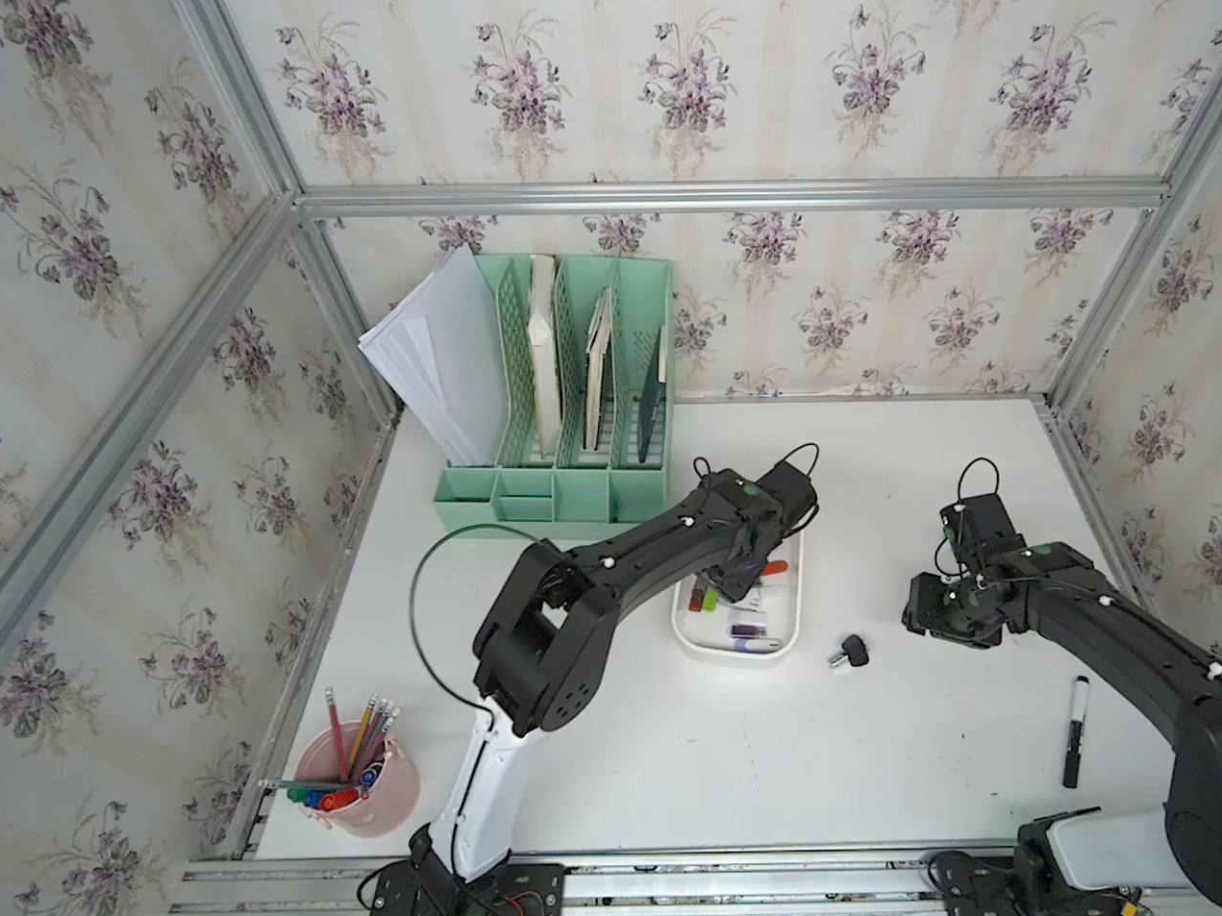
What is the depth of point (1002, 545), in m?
0.708
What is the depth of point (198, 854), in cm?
79.2
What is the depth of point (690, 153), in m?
0.957
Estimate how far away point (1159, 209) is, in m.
0.980
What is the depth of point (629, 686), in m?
0.931
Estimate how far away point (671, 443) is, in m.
1.178
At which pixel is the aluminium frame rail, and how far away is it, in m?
(995, 193), 0.980 m
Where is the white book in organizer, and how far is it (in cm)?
(541, 330), 94.5 cm
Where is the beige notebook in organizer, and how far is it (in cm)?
(604, 318), 104.1 cm
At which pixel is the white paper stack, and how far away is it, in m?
(441, 352), 0.965 m
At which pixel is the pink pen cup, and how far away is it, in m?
(353, 776), 0.776 m
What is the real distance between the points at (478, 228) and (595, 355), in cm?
25.9
